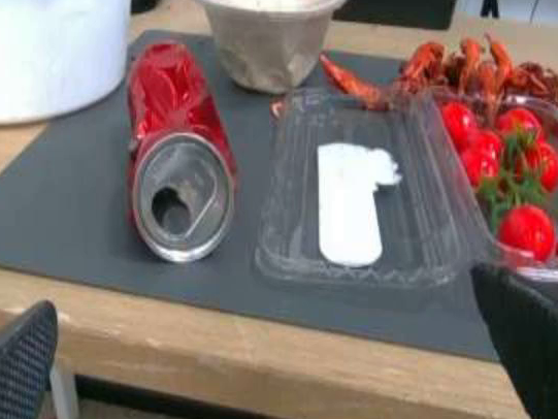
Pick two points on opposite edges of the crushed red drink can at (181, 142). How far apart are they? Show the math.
True size ~ 13.0 cm
Edges: (181, 43), (181, 261)
Size in the image = 261 - 43 = 218 px
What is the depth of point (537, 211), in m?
0.266
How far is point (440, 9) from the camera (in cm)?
65.9
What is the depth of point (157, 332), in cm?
23.7
